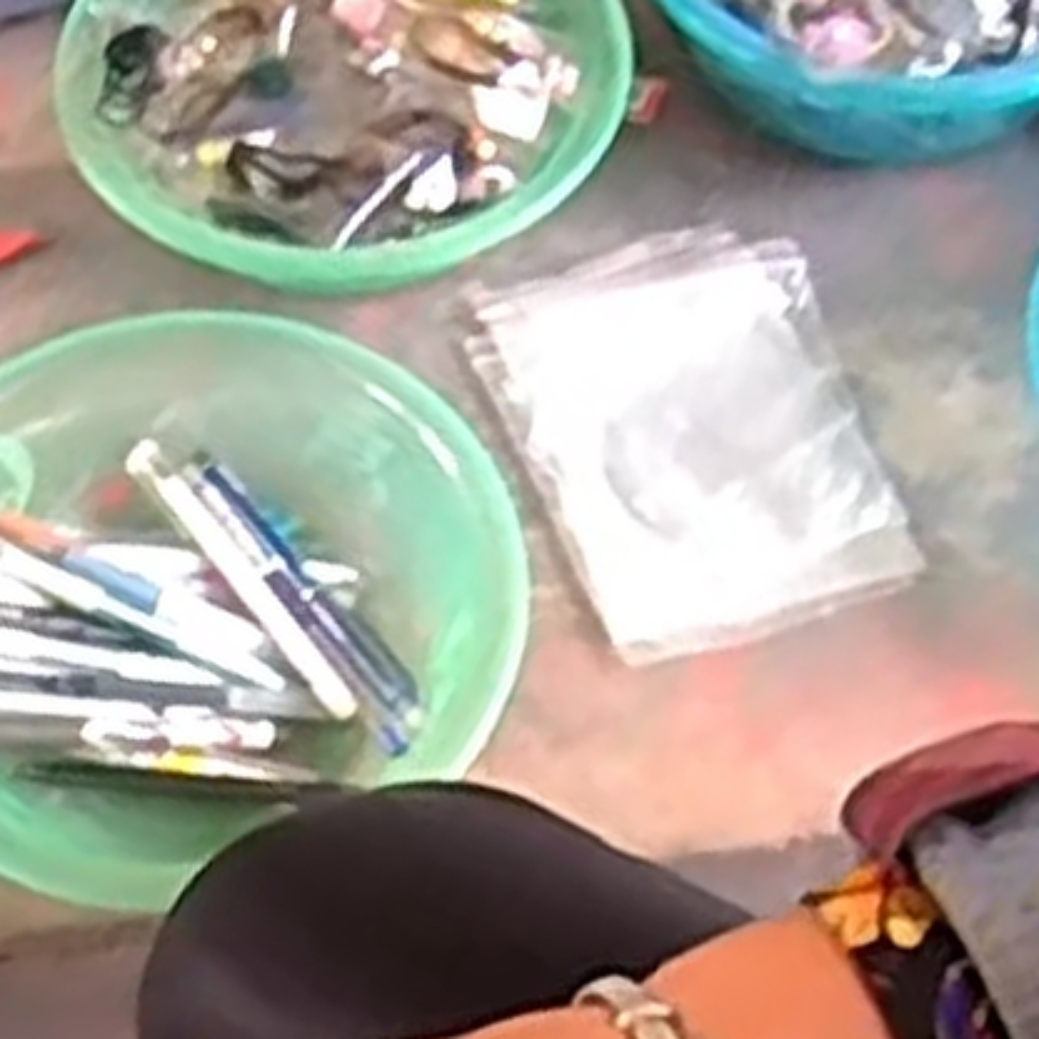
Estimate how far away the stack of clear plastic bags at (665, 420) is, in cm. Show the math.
Edges: (611, 250), (767, 636)
True size ~ 16.8 cm
Size in the image = sqrt((767 - 611)**2 + (636 - 250)**2) = 416 px
Focal length ~ 1960 px
Distance from the camera = focal length * true size / size in the image = 1960 * 16.8 / 416 = 79.2 cm
